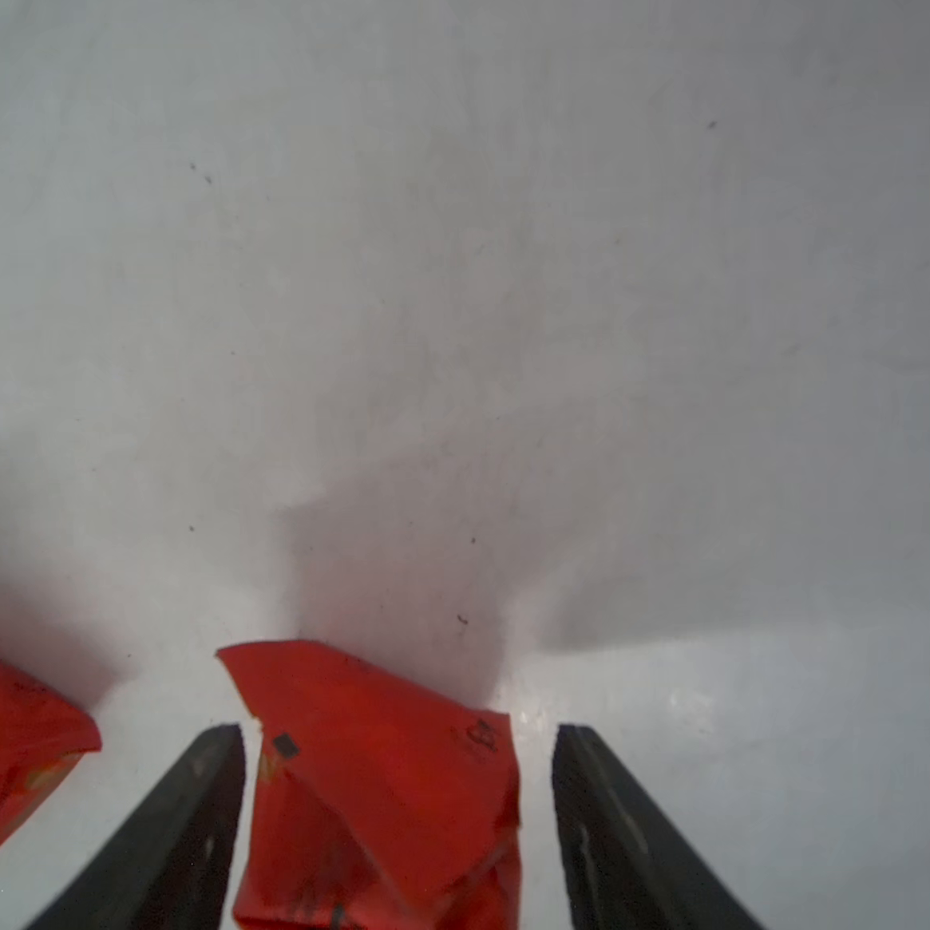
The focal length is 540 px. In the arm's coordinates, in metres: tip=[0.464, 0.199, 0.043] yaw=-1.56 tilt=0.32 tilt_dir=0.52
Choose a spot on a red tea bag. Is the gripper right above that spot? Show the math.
Red tea bag: pixel (381, 793)
Where the gripper would land: (407, 757)
Offset right in the image ~ -0.001 m
Offset up in the image ~ 0.008 m (as if seen from straight overhead; perspective puts the point's pixel below the landing spot)
Image right, in the arm's axes = (cos(yaw), sin(yaw)) = (cos(-1.56), sin(-1.56)) = (0.011, -1.000)
Image up, in the arm's axes = (-sin(yaw), cos(yaw)) = (1.000, 0.011)
Move = offset right * image right + offset up * image up = -0.001 * (0.011, -1.000) + 0.008 * (1.000, 0.011) = (0.008, 0.001) m
Goal = tip + move = (0.464, 0.199) + (0.008, 0.001) = (0.472, 0.200) m
Length of the move = sqrt(0.008**2 + 0.001**2) = 0.008 m
Lined up (within 0.02 m)? 0.008 < 0.02, so yes
